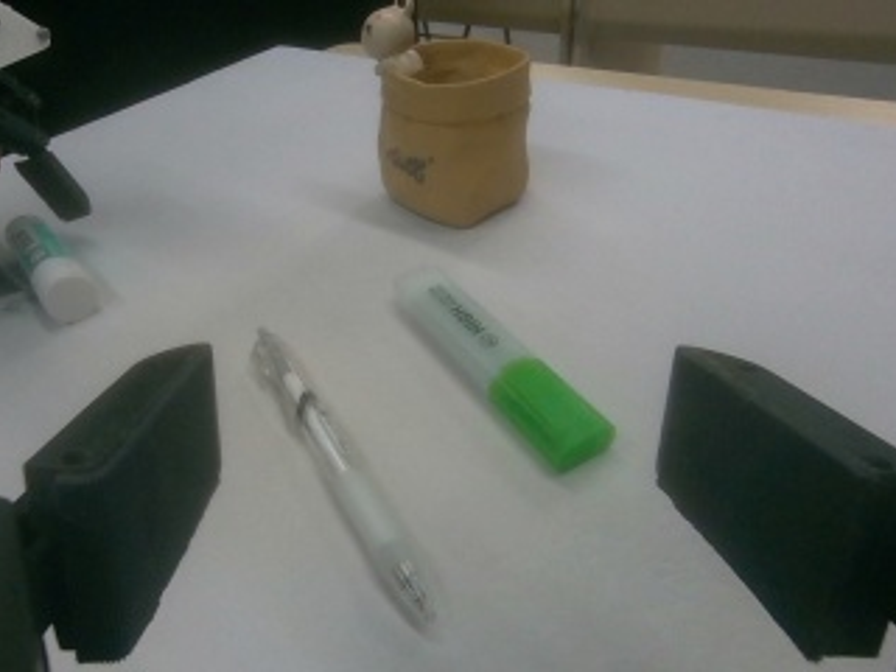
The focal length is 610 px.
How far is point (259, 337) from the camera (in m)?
0.27
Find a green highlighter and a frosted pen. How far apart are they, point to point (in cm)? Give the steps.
Green highlighter: at (564, 427), depth ≈ 19.7 cm
Frosted pen: at (373, 522), depth ≈ 18.8 cm
Offset in the image plane ≈ 6.8 cm
Depth offset = 19.7 − 18.8 = 0.9 cm
Straight-line distance = √(offset in the image plane² + depth offset²) = √(6.8² + 0.9²) = 6.9 cm
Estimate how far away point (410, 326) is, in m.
0.27
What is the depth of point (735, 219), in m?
0.30
